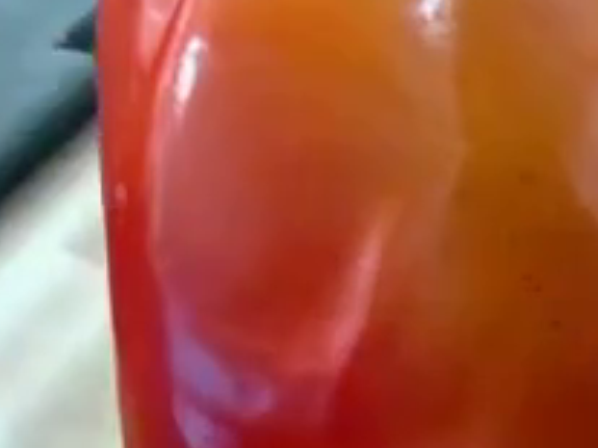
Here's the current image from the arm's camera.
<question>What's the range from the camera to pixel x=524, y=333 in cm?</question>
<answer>about 6.5 cm</answer>
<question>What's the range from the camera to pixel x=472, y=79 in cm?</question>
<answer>about 6.8 cm</answer>
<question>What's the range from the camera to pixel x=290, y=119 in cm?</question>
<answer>about 7.0 cm</answer>
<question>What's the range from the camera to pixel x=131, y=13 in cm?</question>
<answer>about 8.1 cm</answer>
